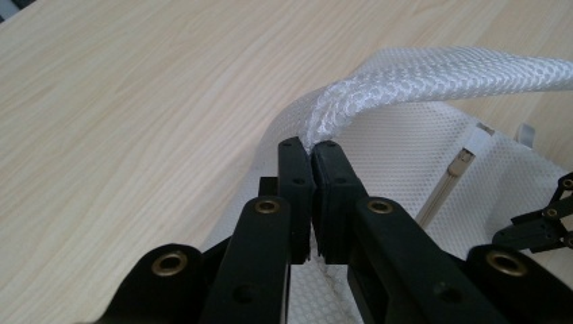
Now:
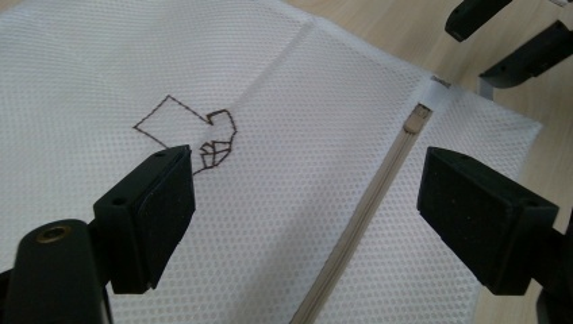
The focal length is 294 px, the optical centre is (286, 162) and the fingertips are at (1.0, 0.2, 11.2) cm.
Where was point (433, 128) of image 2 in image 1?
[473, 172]
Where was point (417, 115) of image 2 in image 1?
[461, 159]
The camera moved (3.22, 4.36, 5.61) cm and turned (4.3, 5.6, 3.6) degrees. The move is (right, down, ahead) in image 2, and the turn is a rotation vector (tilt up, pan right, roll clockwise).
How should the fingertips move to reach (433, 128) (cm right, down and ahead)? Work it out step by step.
Match in image 1: (473, 172)
Lens distortion: small
With the camera's turn undone = (473, 172) rotated by (-4.3, -5.6, -3.6) degrees = (436, 183)
Parallax in y = 183 − 128 = 55 px
Pixels from centre = 183 − 162 = 21 px
Depth = (focal length × move down − pixels from centre × move ahead) ÷ parallax = (294 × 4.36 − 21 × 5.61) ÷ 55 = (1281.84 − 117.81) ÷ 55 = 1164.03 ÷ 55 = 21.2 cm
Right of the camera = (x − centre x) × depth ÷ focal length = (433 − 286) × 21.2 ÷ 294 = 10.6 cm
Down from the camera = (y − centre y) × depth ÷ focal length = (128 − 162) × 21.2 ÷ 294 = -2.5 cm
Offset = (right, down, depth) − fingertips = (10.6, -2.5, 21.2) − (1.0, 0.2, 11.2) = (9.6, -2.7, 10.0) cm
Would closing now pinch that exact spot? no
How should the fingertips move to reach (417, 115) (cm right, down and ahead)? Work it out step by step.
Match in image 1: (461, 159)
Lens distortion: small
With the camera's turn undone = (461, 159) rotated by (-4.3, -5.6, -3.6) degrees = (424, 171)
Parallax in y = 171 − 115 = 56 px
Pixels from centre = 171 − 162 = 9 px
Depth = (focal length × move down − pixels from centre × move ahead) ÷ parallax = (294 × 4.36 − 9 × 5.61) ÷ 56 = (1281.84 − 50.49) ÷ 56 = 1231.35 ÷ 56 = 22.0 cm
Right of the camera = (x − centre x) × depth ÷ focal length = (417 − 286) × 22.0 ÷ 294 = 9.8 cm
Down from the camera = (y − centre y) × depth ÷ focal length = (115 − 162) × 22.0 ÷ 294 = -3.5 cm
Offset = (right, down, depth) − fingertips = (9.8, -3.5, 22.0) − (1.0, 0.2, 11.2) = (8.8, -3.7, 10.8) cm
Would closing now pinch that exact spot? no
